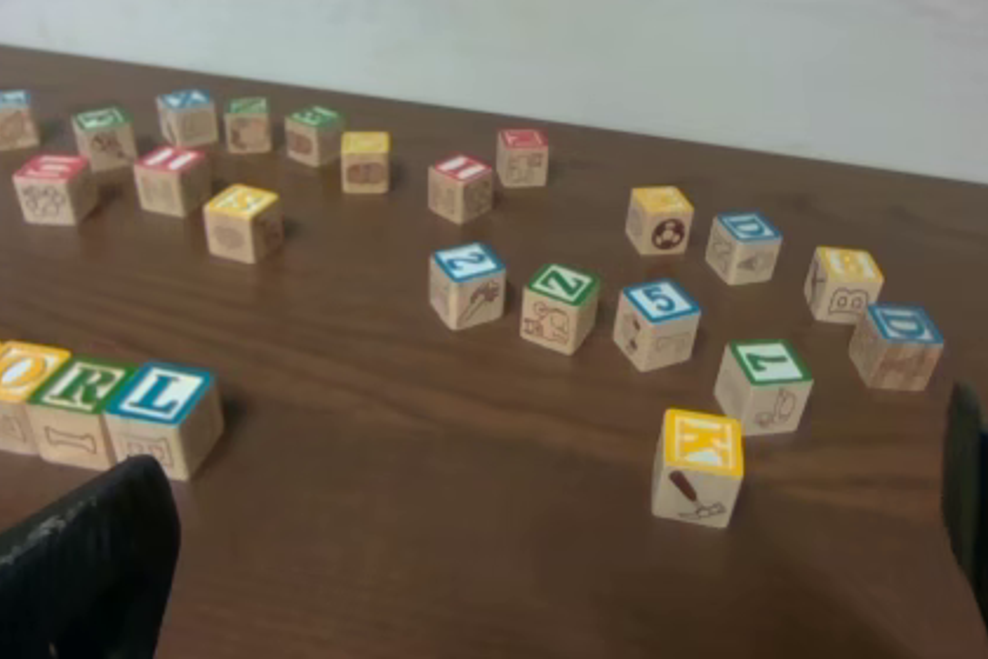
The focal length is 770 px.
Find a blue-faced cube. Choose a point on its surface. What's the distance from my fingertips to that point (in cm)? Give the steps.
Where the fingertips would meet: at (539, 512), depth ≈ 9.5 cm
Blue-faced cube: at (895, 337), depth ≈ 36.4 cm
Ahead = object depth − fingertip depth = 36.4 − 9.5 = 26.9 cm
Right of the fingertips ≈ 17.0 cm
Down from the fingertips ≈ 1.6 cm
Straight-line distance = √(ahead² + right² + down²) = √(26.9² + 17.0² + 1.6²) = 31.9 cm
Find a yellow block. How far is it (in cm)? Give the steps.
Pixel: (702, 436)
Edges: (664, 436), (740, 449)
Span in the image = √((740 − 664)² + (449 − 436)²) = 77 px
True span ≈ 3.0 cm
Distance = focal length × true span / span in the image = 770 × 3.0 / 77 = 30.0 cm
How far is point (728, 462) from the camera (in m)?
0.288
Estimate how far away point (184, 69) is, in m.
0.662
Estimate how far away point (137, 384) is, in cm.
29.5
